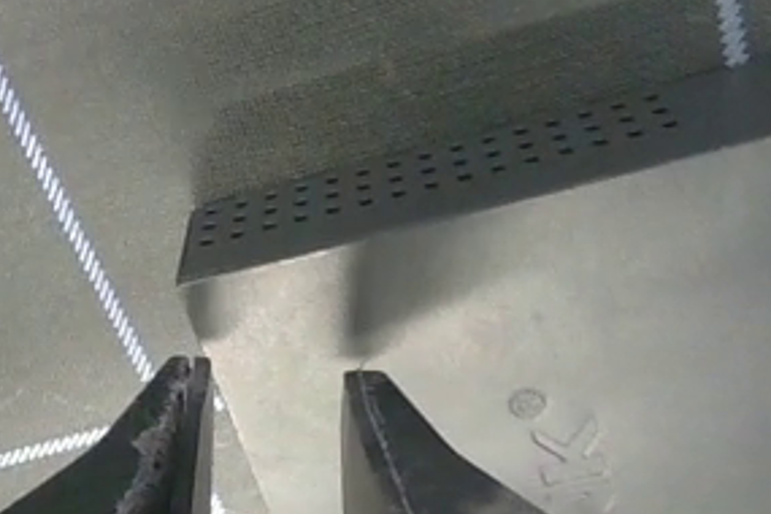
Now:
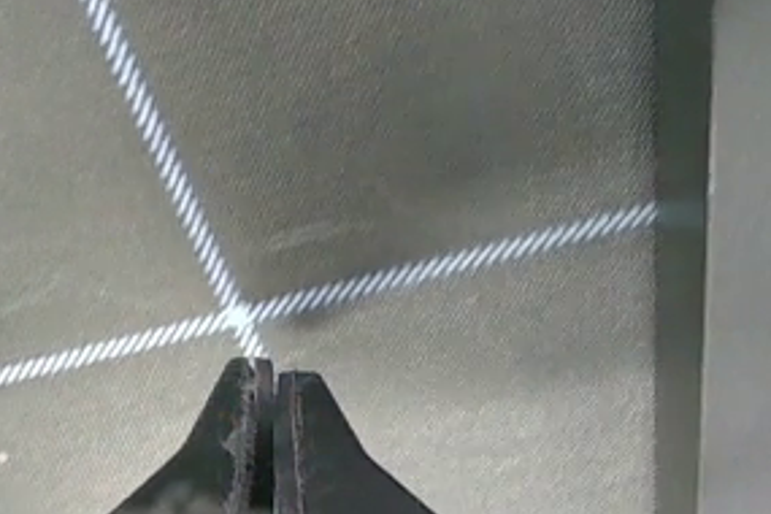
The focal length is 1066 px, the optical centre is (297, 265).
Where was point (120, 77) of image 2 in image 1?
[69, 235]
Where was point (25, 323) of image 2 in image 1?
out of view
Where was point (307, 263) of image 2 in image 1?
hidden
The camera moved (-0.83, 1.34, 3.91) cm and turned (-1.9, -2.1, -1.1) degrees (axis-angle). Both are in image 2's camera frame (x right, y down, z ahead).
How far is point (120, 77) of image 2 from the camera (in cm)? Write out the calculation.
In image 1: (69, 235)
Lens distortion: small
With the camera's turn undone = (69, 235) rotated by (1.9, 2.1, 1.1) degrees = (110, 196)
Shift in y = 196 − 77 = 119 px
Pixels from centre = 196 − 265 = -69 px
Depth = (focal length × move down − pixels from centre × move ahead) / shift = (1066 × 1.34 − (-69) × 3.91) / 119 = (1428.44 − (-269.79)) / 119 = 1698.23 / 119 = 14.3 cm
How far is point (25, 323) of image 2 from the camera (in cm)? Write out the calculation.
In image 1: out of view, so can't triangulate
Depth ≈ 16.2 cm
